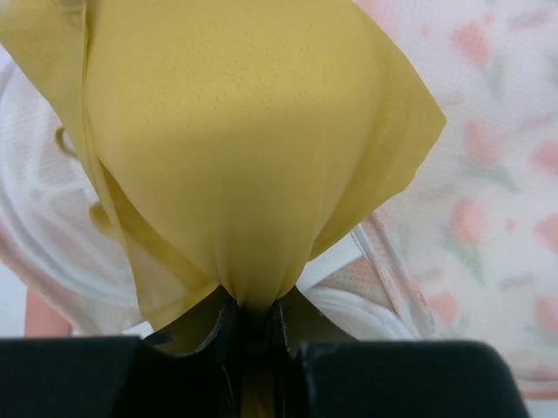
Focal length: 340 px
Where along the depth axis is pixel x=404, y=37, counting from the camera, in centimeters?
17.1

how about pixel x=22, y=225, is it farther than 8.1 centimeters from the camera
Yep

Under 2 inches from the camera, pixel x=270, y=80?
Nope

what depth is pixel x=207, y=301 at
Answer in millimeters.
99

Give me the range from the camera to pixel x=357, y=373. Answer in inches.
1.4

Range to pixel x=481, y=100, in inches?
7.0

